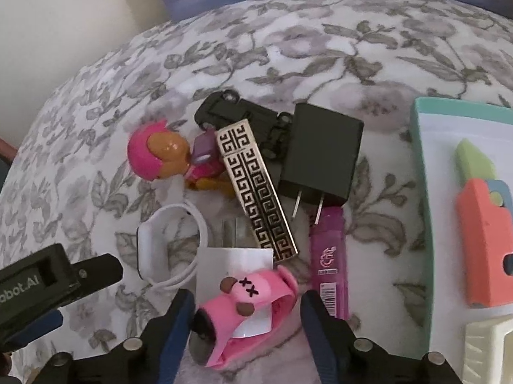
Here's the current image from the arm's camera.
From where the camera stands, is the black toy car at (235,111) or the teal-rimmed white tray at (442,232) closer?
teal-rimmed white tray
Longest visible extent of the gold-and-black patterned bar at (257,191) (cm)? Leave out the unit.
7.7
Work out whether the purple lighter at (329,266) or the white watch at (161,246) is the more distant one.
white watch
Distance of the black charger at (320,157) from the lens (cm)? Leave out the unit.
12.6
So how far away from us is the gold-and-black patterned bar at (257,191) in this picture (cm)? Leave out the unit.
13.3
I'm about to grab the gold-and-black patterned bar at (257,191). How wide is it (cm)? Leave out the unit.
2.0
